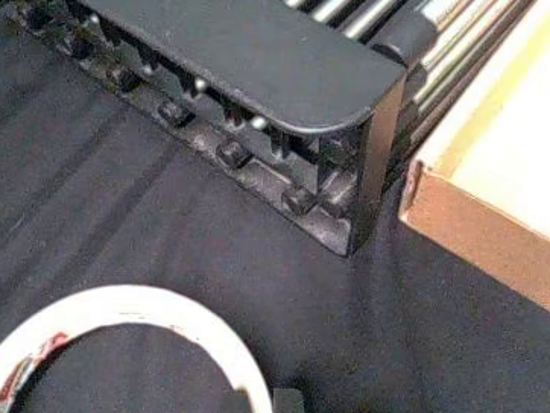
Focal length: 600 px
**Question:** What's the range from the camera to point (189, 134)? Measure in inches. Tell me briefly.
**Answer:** Point (189, 134) has a depth from the camera of 9.5 in.

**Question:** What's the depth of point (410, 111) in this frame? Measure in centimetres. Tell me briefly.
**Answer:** Relative to the camera, point (410, 111) sits at a depth of 17.5 cm.

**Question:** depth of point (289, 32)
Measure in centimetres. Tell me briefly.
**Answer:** Point (289, 32) appears at a camera distance of 14.9 cm.

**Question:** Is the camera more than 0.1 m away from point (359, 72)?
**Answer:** yes

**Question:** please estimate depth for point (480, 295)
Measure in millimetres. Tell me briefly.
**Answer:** Looking through the camera, point (480, 295) is about 205 mm away.

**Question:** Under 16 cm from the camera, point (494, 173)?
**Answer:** no

